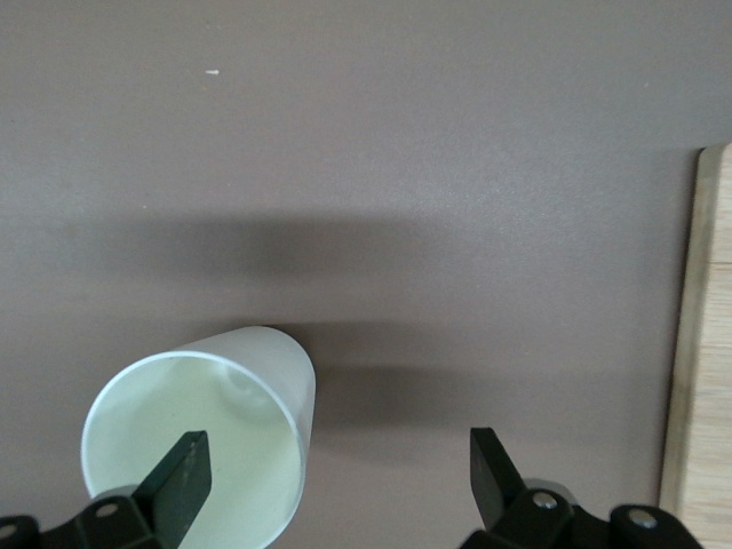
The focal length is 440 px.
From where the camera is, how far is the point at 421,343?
0.218 meters

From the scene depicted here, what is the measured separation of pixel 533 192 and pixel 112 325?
0.219 metres

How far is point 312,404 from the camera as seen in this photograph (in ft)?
0.634

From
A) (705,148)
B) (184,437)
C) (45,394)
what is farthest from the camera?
(45,394)

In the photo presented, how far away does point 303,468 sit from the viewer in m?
0.142

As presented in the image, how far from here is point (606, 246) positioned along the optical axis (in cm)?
20.8

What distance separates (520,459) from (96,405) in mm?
190

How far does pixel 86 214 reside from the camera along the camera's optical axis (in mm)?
219

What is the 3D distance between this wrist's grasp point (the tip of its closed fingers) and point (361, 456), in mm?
71

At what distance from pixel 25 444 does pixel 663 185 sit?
0.348 m

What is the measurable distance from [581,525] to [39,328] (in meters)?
0.256

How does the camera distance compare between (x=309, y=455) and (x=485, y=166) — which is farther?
(x=309, y=455)

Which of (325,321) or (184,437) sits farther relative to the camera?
(325,321)

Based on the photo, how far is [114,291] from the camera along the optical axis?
223 mm

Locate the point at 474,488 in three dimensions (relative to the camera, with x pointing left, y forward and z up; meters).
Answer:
(-0.034, 0.144, -0.070)

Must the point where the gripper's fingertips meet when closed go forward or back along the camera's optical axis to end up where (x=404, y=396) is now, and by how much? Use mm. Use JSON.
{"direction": "forward", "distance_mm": 58}

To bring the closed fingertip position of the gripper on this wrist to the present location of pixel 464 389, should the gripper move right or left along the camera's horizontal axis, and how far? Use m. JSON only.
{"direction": "right", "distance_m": 0.059}

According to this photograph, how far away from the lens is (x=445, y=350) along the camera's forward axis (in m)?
0.217

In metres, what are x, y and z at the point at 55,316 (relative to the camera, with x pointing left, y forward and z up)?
(0.162, 0.226, -0.021)

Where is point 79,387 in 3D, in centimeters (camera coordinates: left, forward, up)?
(15.2, 23.0, -5.8)

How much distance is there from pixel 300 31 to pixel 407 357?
163 millimetres

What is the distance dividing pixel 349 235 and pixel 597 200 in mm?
117

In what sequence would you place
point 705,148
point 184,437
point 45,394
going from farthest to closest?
point 45,394 > point 705,148 > point 184,437

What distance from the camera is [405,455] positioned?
22.5 centimetres

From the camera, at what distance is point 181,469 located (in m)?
0.127

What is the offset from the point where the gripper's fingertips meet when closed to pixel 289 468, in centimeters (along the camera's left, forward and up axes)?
(2.1, 1.5, -1.8)
